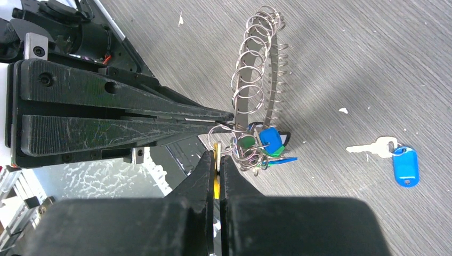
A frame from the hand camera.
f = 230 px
Operator: Turning the picture a quarter turn clockwise, is the yellow-tagged key at column 217, row 156 then below or above the blue tag at column 404, row 158?
Robot: above
Operator: Putting the yellow-tagged key at column 217, row 156 and the blue tag at column 404, row 158 in a lunchbox without changing their sideways order in the image, on which side does the blue tag at column 404, row 158 end up: right or left?
Robot: right
Operator: If a depth image from this camera shows near things brighter, would the blue tag at column 404, row 158 appear brighter than the yellow-tagged key at column 217, row 156?
Robot: no
Operator: If a photographer sorted just the blue tag at column 404, row 158 and the yellow-tagged key at column 217, row 156 into near and far layers, would the yellow-tagged key at column 217, row 156 go in the foreground or the background?
Robot: the foreground
